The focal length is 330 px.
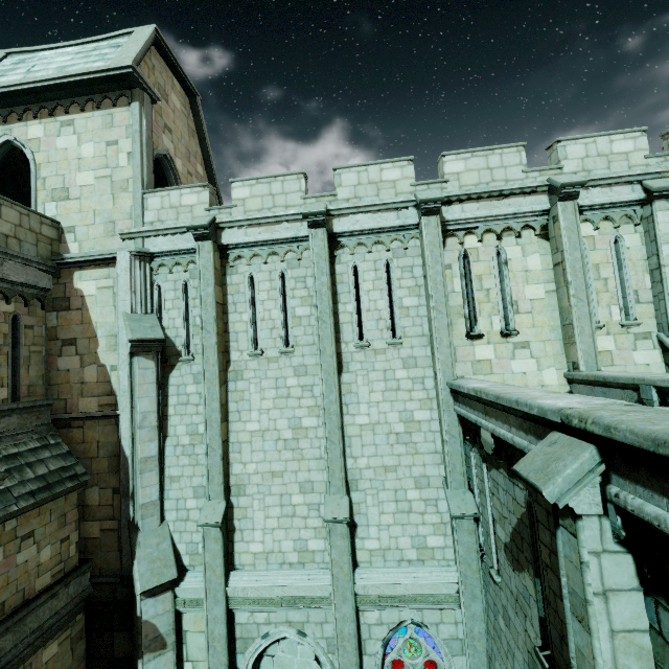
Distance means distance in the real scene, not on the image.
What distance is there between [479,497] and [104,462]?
1066 cm

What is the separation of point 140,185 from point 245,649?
13825mm

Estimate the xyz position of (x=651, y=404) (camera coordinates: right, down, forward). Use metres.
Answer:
(6.11, 1.34, 6.44)

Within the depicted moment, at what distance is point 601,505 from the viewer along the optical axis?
3.30 metres

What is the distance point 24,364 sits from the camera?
9586 mm

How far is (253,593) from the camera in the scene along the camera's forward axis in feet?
29.1

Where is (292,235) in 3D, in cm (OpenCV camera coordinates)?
(-127, -296, 1002)

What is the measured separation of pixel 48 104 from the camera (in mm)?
11156

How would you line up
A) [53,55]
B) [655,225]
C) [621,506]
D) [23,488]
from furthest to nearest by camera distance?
[53,55]
[655,225]
[23,488]
[621,506]

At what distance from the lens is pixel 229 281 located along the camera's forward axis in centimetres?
1036

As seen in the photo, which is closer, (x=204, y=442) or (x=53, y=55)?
(x=204, y=442)

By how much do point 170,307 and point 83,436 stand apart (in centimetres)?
470

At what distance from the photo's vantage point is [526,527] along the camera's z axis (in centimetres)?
573

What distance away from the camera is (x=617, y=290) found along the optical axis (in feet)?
30.5

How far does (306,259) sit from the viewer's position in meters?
10.2

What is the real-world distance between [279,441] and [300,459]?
2.57 feet

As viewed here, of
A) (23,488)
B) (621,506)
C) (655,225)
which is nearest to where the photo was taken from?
(621,506)

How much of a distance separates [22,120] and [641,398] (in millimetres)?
19236

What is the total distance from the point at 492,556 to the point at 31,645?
10.9m

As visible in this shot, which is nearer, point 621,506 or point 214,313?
point 621,506

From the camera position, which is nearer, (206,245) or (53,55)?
(206,245)

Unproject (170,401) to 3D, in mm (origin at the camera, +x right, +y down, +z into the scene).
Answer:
(-4971, 2049, 10164)

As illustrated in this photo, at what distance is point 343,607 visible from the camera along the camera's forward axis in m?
8.52
